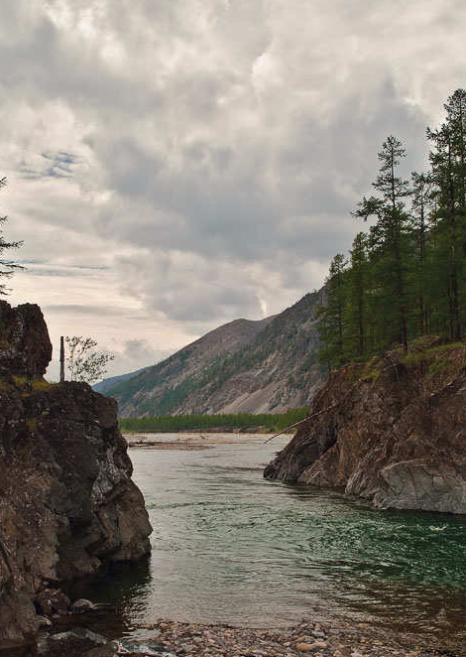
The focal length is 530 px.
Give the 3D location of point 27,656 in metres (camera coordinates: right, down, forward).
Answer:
(-4.85, 7.74, 12.48)

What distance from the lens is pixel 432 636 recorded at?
45.2 feet

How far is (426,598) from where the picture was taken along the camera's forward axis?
56.0 feet

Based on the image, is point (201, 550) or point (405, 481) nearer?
point (201, 550)

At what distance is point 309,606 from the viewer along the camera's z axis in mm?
16523

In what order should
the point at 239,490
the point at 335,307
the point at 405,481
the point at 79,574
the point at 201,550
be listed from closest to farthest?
the point at 79,574
the point at 201,550
the point at 405,481
the point at 239,490
the point at 335,307

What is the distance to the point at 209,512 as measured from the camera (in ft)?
112

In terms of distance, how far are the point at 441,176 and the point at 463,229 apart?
22.3 ft

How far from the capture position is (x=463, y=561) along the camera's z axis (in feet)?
71.6

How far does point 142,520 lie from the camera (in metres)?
24.5

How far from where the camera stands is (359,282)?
65528 millimetres

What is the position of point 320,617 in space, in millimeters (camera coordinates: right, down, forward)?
(2580, 8498, 15493)

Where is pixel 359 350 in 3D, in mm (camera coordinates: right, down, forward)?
(16071, 2860, 67410)

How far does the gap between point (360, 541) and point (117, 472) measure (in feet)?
40.0

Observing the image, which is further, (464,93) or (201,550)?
(464,93)

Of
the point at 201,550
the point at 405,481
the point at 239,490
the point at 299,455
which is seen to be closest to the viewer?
the point at 201,550

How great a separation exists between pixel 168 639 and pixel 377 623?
232 inches

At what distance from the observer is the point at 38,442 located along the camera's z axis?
65.4 ft

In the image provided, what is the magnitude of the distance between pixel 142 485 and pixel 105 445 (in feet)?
87.7

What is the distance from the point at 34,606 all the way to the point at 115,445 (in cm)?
1103

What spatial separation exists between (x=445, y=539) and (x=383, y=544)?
11.3ft

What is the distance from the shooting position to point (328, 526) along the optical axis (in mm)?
29238

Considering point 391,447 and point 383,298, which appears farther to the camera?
point 383,298
